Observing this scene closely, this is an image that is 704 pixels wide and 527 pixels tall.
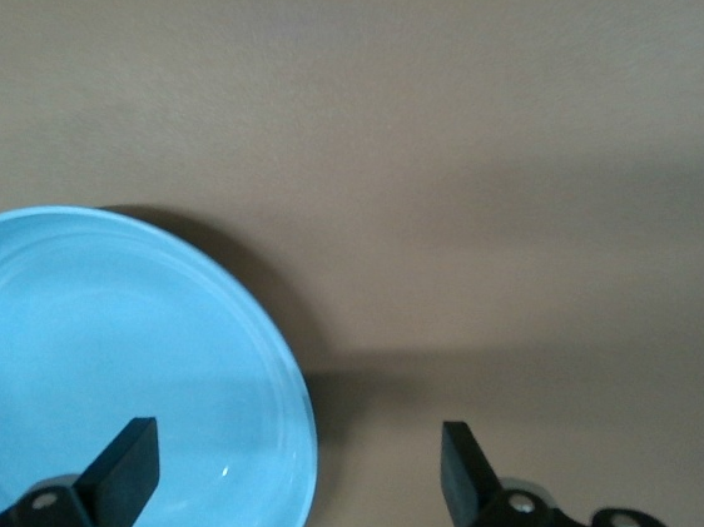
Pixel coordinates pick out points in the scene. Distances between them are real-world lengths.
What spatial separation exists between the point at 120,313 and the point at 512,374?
0.557ft

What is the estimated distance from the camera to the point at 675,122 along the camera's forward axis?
0.569 ft

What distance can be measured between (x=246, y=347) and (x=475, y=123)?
0.128 meters

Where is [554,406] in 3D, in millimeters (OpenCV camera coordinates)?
(83, 59, 202)

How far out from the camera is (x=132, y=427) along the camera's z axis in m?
0.138

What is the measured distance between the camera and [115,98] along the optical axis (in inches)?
7.56

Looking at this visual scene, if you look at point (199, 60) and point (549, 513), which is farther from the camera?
point (199, 60)

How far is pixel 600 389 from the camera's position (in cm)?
19.9

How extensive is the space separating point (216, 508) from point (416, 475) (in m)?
0.096

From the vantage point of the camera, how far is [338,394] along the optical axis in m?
0.212

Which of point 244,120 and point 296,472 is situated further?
point 296,472

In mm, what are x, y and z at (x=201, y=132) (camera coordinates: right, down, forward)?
(-61, -53, 191)

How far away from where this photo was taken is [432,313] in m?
0.199

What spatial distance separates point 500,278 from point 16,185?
0.687 ft

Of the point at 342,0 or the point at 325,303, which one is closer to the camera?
the point at 342,0

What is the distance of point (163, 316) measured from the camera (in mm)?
208

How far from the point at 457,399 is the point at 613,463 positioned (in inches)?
2.74

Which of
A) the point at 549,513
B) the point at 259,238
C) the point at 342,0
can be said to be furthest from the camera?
the point at 259,238

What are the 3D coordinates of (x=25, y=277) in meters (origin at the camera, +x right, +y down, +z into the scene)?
(-0.145, 0.006, 0.209)

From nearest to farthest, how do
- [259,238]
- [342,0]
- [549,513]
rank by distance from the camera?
[549,513], [342,0], [259,238]

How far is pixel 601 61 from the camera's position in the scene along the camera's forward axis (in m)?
0.171

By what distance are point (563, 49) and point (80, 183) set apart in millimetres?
197

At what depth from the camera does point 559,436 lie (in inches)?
8.08
